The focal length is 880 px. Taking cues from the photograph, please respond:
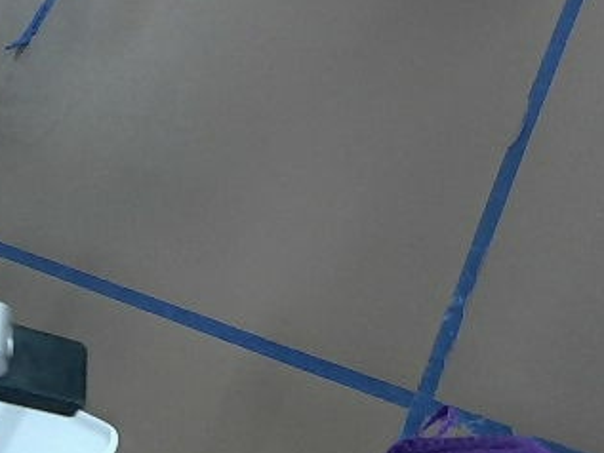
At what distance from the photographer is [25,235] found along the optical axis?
0.610 metres

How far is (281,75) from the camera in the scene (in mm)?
605

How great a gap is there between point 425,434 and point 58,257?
10.97 inches

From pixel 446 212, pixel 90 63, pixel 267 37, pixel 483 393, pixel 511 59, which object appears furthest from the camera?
pixel 90 63

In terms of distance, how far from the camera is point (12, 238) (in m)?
0.613

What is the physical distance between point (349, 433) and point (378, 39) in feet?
0.868

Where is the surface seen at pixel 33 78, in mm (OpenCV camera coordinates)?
(-210, -115, 680)

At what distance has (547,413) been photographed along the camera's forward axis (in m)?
0.452

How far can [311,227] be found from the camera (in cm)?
54.3

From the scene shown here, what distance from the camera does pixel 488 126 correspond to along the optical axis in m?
0.538

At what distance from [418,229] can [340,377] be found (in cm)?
9.9

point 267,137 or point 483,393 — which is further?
point 267,137

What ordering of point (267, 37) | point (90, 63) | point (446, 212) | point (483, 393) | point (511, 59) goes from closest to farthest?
point (483, 393) < point (446, 212) < point (511, 59) < point (267, 37) < point (90, 63)

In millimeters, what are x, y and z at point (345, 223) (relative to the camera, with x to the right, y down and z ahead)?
(26, -2, 537)

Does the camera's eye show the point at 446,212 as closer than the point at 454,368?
No

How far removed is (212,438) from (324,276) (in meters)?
0.115

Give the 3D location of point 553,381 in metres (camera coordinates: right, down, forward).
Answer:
(0.128, 0.080, 0.458)

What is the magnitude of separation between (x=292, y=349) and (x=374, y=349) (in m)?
0.048

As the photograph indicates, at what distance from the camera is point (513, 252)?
0.497 m

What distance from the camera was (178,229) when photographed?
22.54 inches

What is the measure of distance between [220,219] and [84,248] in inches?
3.89

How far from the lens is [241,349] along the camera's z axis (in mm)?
520
